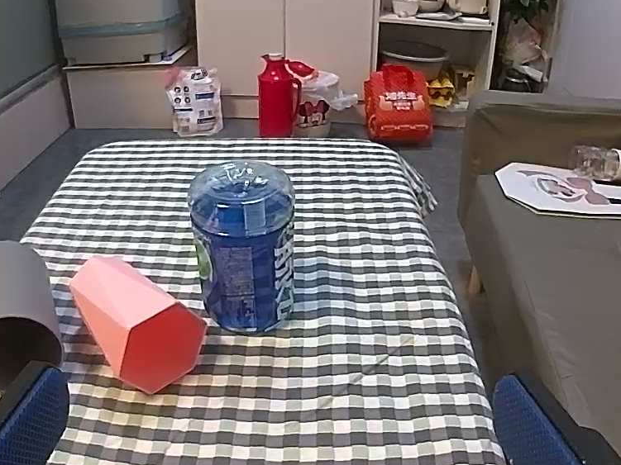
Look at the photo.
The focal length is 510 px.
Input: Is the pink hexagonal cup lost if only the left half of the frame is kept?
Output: no
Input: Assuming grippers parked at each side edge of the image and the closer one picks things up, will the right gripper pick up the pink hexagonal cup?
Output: no
